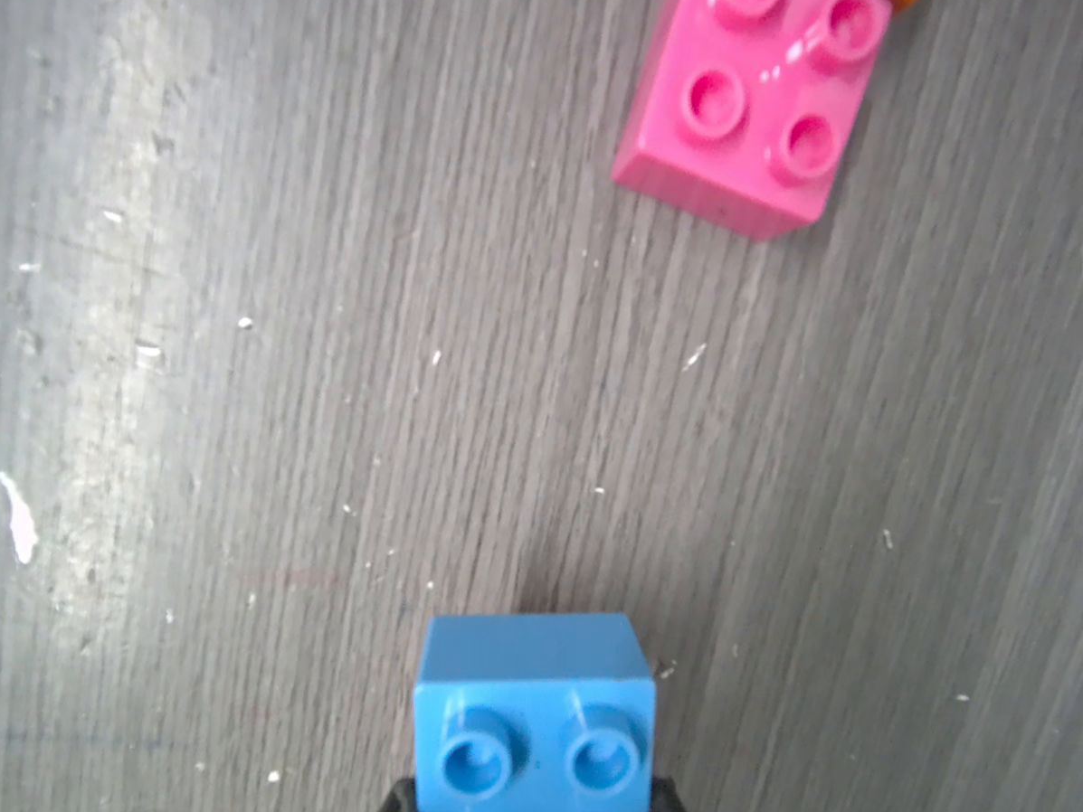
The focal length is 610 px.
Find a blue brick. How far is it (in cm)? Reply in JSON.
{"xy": [534, 657], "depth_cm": 7.9}
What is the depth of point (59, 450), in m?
0.108
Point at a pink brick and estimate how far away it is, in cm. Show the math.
Position in the image: (750, 75)
Edge pixels: (651, 48), (854, 119)
Apparent span = √((854 − 651)² + (119 − 48)²) = 215 px
True span ≈ 3.3 cm
Depth = focal length × true span / apparent span = 610 × 3.3 / 215 = 9.4 cm
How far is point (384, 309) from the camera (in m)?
0.110
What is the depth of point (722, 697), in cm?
13.0
